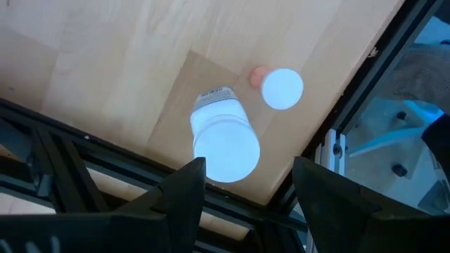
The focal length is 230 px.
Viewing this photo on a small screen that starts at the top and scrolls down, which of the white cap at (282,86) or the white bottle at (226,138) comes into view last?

the white bottle

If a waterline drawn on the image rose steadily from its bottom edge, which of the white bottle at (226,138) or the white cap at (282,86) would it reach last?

the white cap

